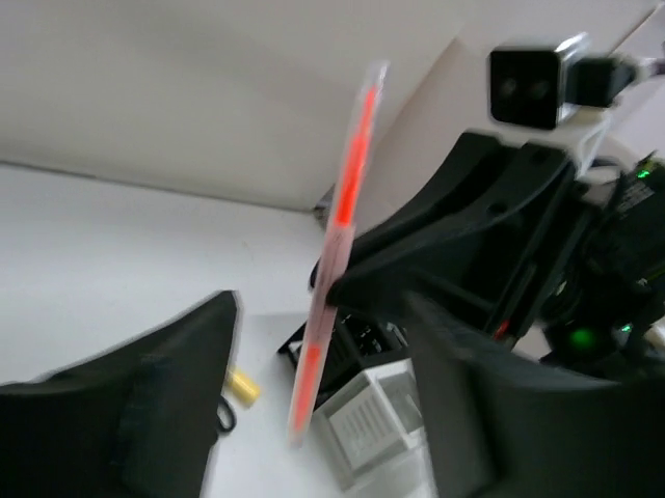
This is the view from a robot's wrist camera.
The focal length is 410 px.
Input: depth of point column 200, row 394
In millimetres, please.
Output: Close to 109 mm.
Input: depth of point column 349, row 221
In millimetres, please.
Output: Close to 140 mm.
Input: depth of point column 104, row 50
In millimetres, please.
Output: Close to 520 mm.
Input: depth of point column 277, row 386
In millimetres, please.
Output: Close to 583 mm.
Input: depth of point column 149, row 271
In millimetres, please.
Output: Close to 579 mm.
